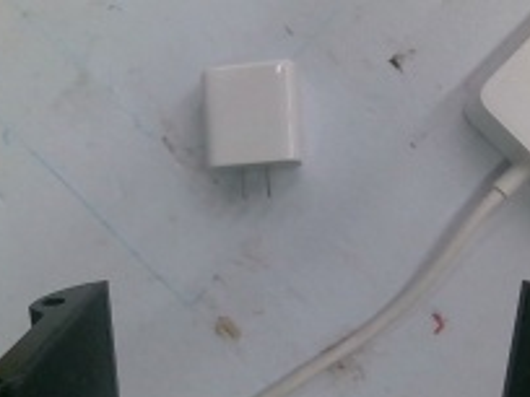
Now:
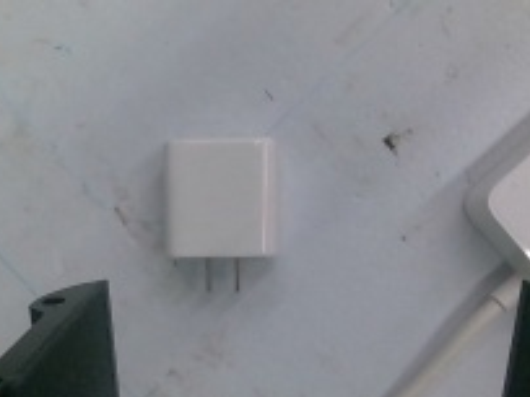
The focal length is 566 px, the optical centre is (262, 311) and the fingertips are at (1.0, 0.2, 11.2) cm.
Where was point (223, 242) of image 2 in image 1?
[255, 154]
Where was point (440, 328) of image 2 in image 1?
[451, 222]
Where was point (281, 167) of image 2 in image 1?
[302, 87]
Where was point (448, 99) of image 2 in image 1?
[444, 20]
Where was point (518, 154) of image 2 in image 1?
[507, 58]
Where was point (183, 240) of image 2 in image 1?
[220, 155]
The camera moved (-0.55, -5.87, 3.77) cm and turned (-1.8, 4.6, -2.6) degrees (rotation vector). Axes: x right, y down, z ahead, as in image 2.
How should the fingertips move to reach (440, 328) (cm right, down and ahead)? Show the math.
In image 1: (451, 222)
Lens distortion: small
Corrected for the turn = (451, 222) rotated by (1.8, -4.6, 2.6) degrees = (407, 213)
Parallax in y = 213 - 328 = -115 px
Pixels from centre = 213 - 311 = -98 px
Depth = (focal length * move down - pixels from centre * move ahead) / parallax = (566 * (-5.87) - (-98) * 3.77) / (-115) = (-3322.42 - (-369.46)) / (-115) = -2952.96 / (-115) = 25.7 cm
Right of the camera = (x - centre x) * depth / focal length = (440 - 262) * 25.7 / 566 = 8.1 cm
Down from the camera = (y - centre y) * depth / focal length = (328 - 311) * 25.7 / 566 = 0.8 cm
From the fingertips = (right, down, depth) - fingertips = (8.1, 0.8, 25.7) - (1.0, 0.2, 11.2) = (7.1, 0.6, 14.5) cm
Would closing now pinch that exact spot? no
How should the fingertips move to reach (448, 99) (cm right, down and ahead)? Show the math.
In image 1: (444, 20)
Lens distortion: small
Corrected for the turn = (444, 20) rotated by (1.8, -4.6, 2.6) degrees = (411, 12)
Parallax in y = 12 - 99 = -87 px
Pixels from centre = 12 - 311 = -299 px
Depth = (focal length * move down - pixels from centre * move ahead) / parallax = (566 * (-5.87) - (-299) * 3.77) / (-87) = (-3322.42 - (-1127.23)) / (-87) = -2195.19 / (-87) = 25.2 cm
Right of the camera = (x - centre x) * depth / focal length = (448 - 262) * 25.2 / 566 = 8.3 cm
Down from the camera = (y - centre y) * depth / focal length = (99 - 311) * 25.2 / 566 = -9.4 cm
From the fingertips = (right, down, depth) - fingertips = (8.3, -9.4, 25.2) - (1.0, 0.2, 11.2) = (7.3, -9.6, 14.0) cm
Would closing now pinch that exact spot? no
